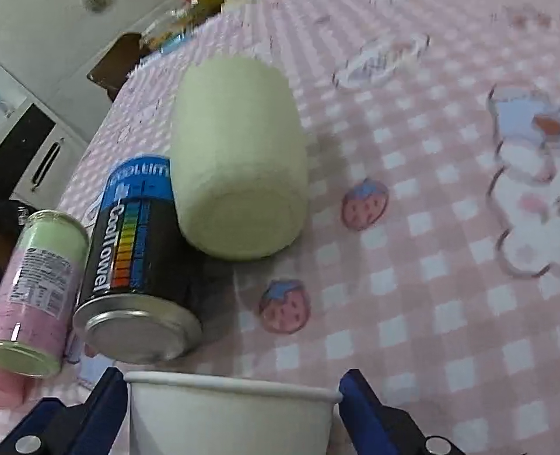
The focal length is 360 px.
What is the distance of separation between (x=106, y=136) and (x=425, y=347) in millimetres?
537

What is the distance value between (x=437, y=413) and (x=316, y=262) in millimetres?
93

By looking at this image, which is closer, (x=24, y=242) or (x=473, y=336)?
(x=473, y=336)

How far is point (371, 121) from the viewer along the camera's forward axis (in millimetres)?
222

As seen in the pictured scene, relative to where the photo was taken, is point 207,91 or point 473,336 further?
point 207,91

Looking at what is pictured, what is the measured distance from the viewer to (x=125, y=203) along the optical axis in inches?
7.00

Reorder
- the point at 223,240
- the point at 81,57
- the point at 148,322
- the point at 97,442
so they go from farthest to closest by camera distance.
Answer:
1. the point at 81,57
2. the point at 223,240
3. the point at 148,322
4. the point at 97,442

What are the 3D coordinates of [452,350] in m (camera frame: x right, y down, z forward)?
(0.067, 0.044, 0.121)

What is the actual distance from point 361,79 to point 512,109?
0.392ft

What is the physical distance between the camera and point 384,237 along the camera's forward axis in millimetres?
167

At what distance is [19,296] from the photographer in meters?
0.208

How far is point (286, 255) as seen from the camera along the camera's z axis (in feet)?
0.620

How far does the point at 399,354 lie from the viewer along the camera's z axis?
130 millimetres

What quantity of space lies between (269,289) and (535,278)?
0.127m

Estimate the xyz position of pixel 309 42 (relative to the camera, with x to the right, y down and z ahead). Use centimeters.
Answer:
(3.6, -19.6, 34.6)

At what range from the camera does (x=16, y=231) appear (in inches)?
32.16

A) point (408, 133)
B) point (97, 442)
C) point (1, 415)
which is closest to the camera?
point (97, 442)

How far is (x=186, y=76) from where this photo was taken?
0.668 feet

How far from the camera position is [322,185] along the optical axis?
20.8 cm

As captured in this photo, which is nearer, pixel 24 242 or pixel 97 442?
pixel 97 442

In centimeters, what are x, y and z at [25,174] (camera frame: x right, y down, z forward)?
(-92.2, -23.3, 108.6)

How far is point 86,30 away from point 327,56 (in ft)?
3.902

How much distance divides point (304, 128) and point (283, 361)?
164 mm
